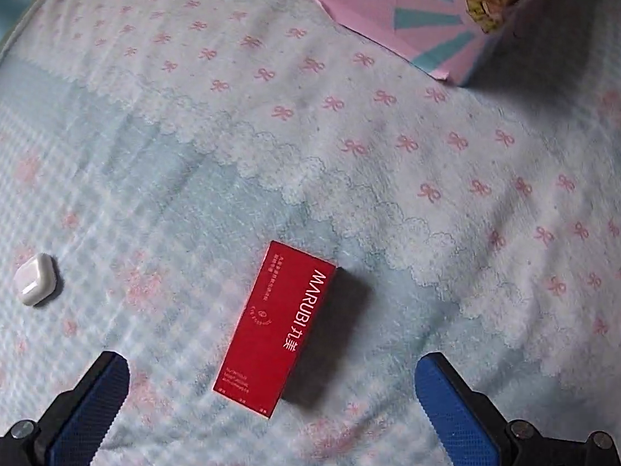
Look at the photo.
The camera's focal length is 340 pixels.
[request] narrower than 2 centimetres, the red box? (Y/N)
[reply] N
